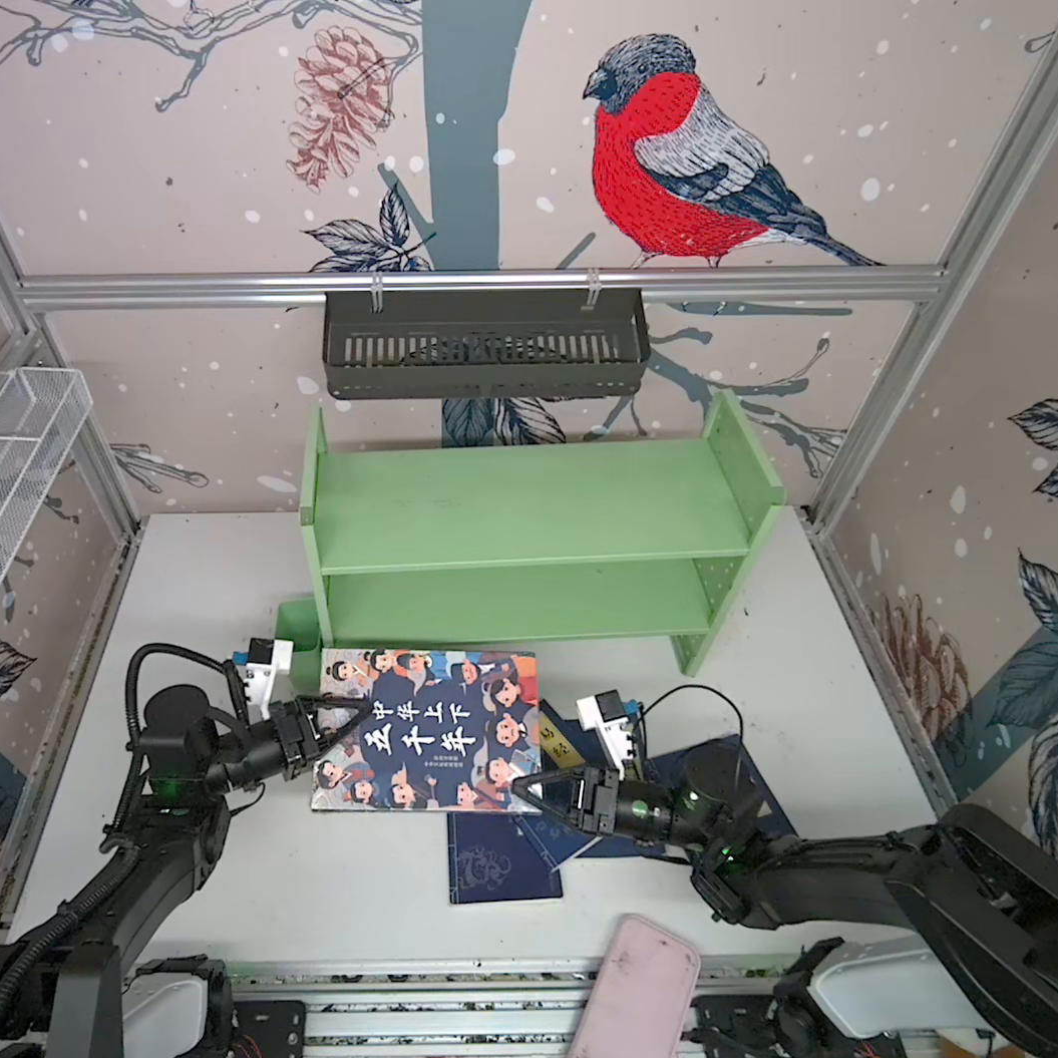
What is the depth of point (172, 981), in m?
0.633
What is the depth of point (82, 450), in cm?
112.7
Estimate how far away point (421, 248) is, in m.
0.943
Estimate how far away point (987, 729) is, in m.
0.894
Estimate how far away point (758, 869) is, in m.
0.636
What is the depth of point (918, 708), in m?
1.031
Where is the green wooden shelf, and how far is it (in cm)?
(544, 542), 81.8 cm
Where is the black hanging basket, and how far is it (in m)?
(379, 345), 0.950 m
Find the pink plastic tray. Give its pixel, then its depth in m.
(628, 1047), 0.717 m
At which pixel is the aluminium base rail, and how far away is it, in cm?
(398, 1052), 74.7 cm
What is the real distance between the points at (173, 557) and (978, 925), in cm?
111.3
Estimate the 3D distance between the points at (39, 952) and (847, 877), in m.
0.556
